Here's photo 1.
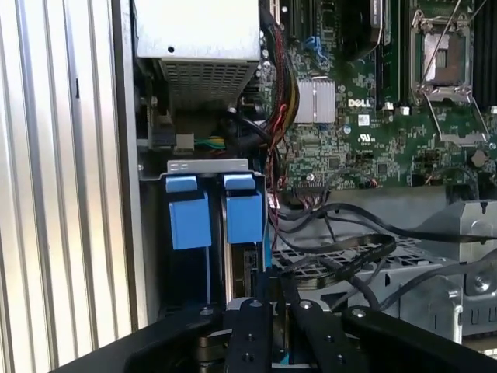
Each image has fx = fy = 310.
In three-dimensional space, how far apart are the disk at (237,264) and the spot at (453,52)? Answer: About 35.1 cm.
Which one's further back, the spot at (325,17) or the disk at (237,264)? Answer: The spot at (325,17).
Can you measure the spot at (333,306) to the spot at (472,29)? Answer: About 34.7 cm.
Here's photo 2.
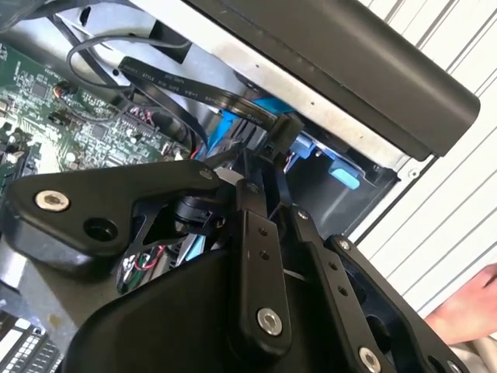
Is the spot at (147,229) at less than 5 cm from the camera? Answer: No.
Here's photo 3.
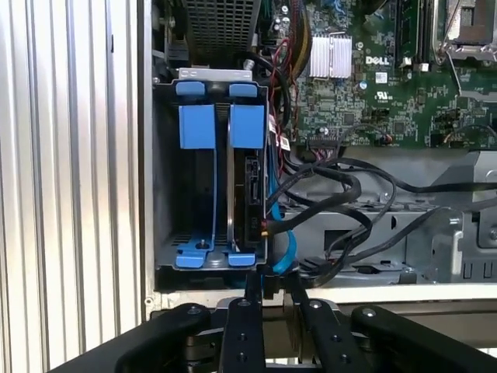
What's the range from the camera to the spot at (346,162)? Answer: About 32.7 cm.
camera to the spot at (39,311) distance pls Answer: About 33.0 cm.
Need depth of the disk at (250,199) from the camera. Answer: About 19.6 cm.
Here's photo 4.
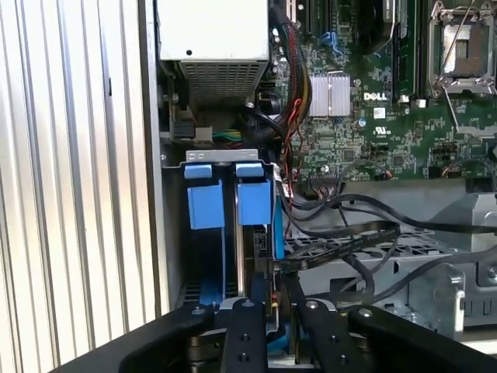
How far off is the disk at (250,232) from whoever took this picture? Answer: About 20.0 cm.
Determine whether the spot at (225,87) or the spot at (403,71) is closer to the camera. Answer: The spot at (225,87).
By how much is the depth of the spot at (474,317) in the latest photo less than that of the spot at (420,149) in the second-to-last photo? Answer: 7.5 cm.
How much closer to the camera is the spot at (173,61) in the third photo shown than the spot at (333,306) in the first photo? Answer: 4.6 cm.
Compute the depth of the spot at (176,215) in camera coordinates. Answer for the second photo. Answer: About 10.6 cm.
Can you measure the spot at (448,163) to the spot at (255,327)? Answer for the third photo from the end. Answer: About 33.7 cm.
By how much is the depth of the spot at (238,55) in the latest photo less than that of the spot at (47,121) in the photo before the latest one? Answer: 14.6 cm.
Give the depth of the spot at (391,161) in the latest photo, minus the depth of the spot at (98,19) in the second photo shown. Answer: 16.3 cm.
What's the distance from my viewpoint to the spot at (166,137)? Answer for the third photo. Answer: About 21.8 cm.
